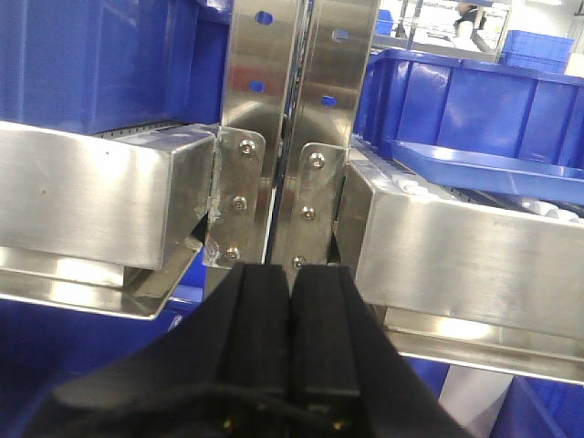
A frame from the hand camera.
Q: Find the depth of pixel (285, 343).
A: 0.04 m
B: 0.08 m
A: B
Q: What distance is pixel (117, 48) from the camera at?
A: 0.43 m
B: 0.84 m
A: A
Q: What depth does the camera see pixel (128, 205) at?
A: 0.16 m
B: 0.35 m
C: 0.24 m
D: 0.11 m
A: C
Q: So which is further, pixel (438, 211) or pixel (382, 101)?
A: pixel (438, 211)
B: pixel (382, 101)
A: B
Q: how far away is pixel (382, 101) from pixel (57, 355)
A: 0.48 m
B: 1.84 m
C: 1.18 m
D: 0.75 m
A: D
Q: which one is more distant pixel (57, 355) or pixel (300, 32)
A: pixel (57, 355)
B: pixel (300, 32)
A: A
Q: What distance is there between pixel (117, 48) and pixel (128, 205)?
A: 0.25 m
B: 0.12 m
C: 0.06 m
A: A
